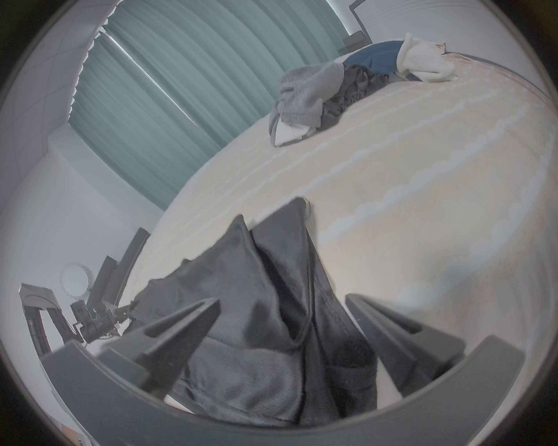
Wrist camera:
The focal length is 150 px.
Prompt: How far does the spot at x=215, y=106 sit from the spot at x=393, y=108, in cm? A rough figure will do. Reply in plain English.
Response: As the crow flies, the spot at x=393, y=108 to the spot at x=215, y=106 is 163 centimetres.

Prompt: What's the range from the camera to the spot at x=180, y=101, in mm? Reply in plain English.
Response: The spot at x=180, y=101 has a depth from the camera of 1110 millimetres.

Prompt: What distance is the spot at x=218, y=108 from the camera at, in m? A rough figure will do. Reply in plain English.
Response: The z-distance from the camera to the spot at x=218, y=108 is 1.21 metres.

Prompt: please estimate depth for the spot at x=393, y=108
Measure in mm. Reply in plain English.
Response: The range from the camera to the spot at x=393, y=108 is 178 millimetres.

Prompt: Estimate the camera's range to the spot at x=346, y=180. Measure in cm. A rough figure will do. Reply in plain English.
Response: The camera sees the spot at x=346, y=180 at a depth of 15 centimetres.

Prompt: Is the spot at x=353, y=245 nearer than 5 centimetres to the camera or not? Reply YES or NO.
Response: NO

